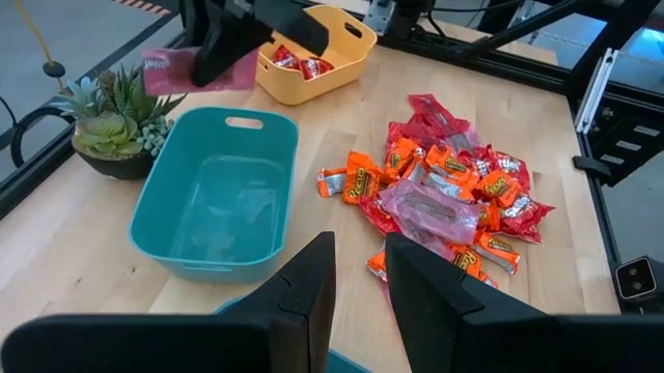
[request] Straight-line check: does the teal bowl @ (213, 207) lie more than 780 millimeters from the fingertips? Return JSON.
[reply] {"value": false}
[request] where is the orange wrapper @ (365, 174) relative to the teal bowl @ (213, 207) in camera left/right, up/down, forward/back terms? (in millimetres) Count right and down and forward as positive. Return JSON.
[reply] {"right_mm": 190, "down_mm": -42, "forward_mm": 22}
